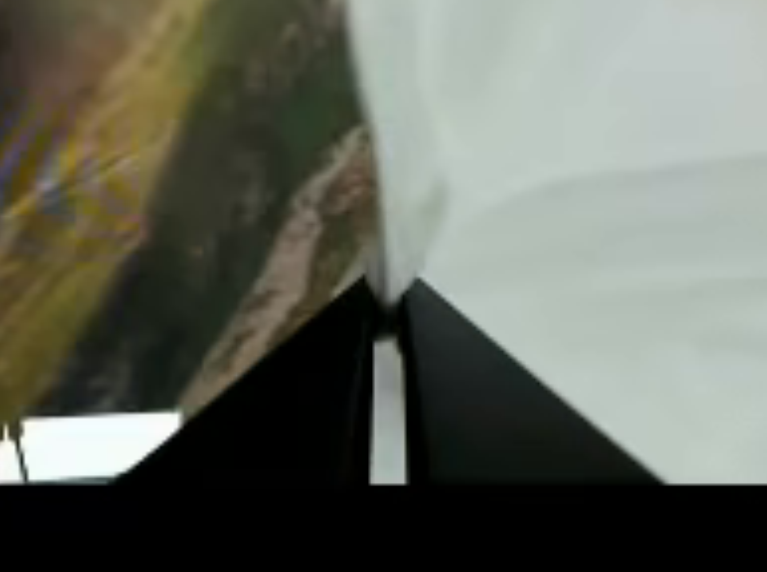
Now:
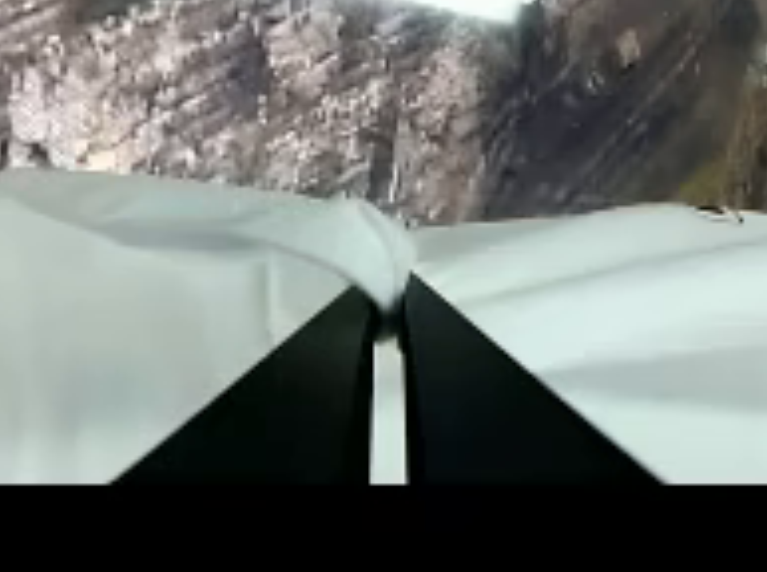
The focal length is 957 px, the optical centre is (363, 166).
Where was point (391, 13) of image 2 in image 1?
out of view
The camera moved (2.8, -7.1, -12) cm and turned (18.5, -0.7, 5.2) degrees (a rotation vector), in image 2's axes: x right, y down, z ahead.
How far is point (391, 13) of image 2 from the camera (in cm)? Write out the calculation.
In image 1: out of view, so can't triangulate
Estimated depth ≈ 34.2 cm
